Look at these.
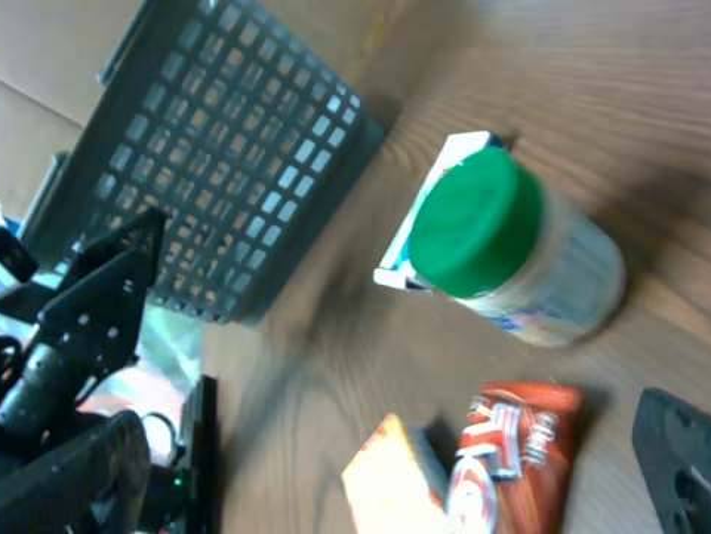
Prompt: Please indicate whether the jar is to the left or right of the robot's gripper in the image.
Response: right

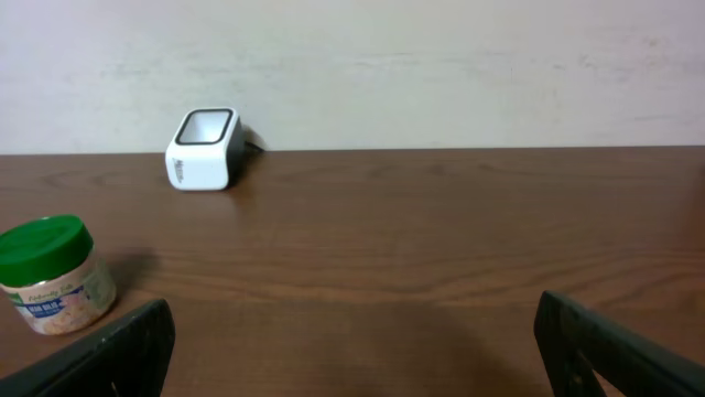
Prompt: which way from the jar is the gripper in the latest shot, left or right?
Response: right

